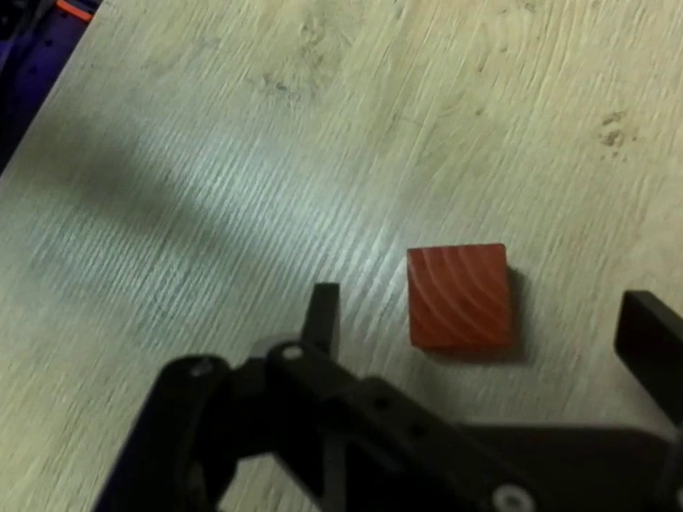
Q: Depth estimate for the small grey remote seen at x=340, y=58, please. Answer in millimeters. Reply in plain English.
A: I don't see the small grey remote anywhere in the frame.
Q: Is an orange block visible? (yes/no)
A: Yes
